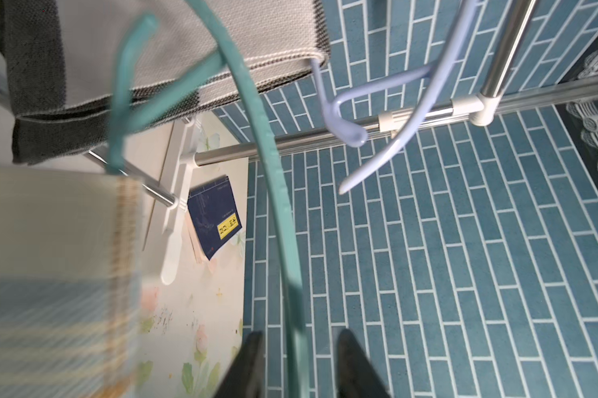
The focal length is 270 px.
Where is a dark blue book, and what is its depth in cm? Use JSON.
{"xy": [213, 212], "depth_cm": 58.6}
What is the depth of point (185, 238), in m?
0.503
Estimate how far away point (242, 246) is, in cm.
72.9
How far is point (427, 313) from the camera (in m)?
0.584
